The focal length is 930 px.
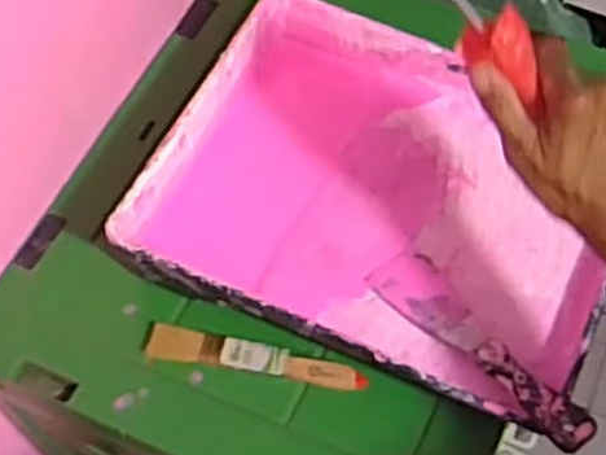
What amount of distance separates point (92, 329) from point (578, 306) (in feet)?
1.222

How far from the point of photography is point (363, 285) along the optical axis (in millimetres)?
720

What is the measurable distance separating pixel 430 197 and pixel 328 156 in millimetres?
93

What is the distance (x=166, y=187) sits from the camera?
747mm

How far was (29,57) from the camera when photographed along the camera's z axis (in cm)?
70.7

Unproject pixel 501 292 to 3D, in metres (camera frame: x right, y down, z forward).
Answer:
(0.150, 0.049, 0.702)

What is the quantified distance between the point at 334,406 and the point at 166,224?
19.3 cm

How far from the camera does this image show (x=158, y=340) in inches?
28.23

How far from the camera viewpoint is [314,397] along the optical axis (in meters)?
0.696

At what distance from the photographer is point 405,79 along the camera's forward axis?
32.04 inches

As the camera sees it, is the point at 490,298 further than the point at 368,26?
No

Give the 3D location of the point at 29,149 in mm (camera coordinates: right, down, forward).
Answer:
(-215, -61, 739)

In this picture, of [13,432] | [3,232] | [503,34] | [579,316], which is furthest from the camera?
[13,432]

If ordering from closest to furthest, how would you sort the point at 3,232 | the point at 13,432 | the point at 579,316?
the point at 579,316, the point at 3,232, the point at 13,432

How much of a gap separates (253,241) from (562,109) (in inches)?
11.40

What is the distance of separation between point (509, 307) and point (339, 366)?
13.4 cm

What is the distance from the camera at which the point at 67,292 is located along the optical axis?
755mm

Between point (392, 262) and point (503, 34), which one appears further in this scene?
point (392, 262)

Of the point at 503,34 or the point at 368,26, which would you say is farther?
the point at 368,26

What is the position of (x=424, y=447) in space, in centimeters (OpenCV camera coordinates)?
(9.0, 16.4, 69.1)

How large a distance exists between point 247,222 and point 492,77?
10.72 inches

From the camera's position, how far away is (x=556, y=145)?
0.527m

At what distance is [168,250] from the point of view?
28.63 inches
